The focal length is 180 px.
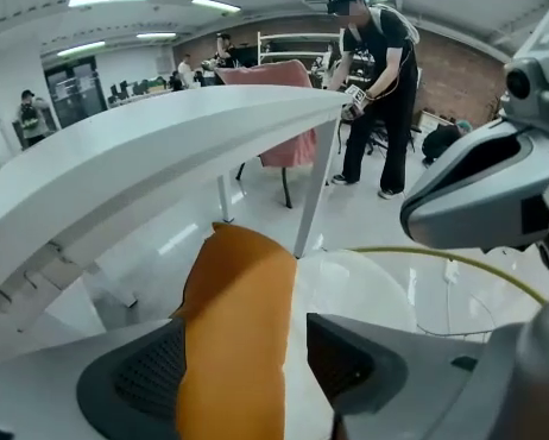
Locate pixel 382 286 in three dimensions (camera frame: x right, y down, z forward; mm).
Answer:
(217, 127, 325)

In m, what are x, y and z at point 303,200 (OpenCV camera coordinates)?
(0.216, -0.145, 1.331)

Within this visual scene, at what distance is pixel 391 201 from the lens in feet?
4.671

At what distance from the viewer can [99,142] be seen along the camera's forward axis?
7.2cm

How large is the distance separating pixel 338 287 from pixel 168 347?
13.10 inches

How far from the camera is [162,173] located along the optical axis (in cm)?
11.7

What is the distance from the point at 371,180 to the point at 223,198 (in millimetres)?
1424

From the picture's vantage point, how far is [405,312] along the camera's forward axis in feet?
0.922

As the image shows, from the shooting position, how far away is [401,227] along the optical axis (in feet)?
3.908

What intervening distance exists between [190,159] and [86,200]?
9.3cm

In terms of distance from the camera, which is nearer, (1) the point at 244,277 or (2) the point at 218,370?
(2) the point at 218,370

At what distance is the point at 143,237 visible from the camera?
3.079 feet

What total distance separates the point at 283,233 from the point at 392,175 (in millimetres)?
1057

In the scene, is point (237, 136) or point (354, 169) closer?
point (237, 136)

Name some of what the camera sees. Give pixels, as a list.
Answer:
- person (374, 57)

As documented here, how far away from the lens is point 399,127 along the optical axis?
1.149 metres

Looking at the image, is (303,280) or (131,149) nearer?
(131,149)

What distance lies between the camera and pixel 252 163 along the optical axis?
173.2 cm
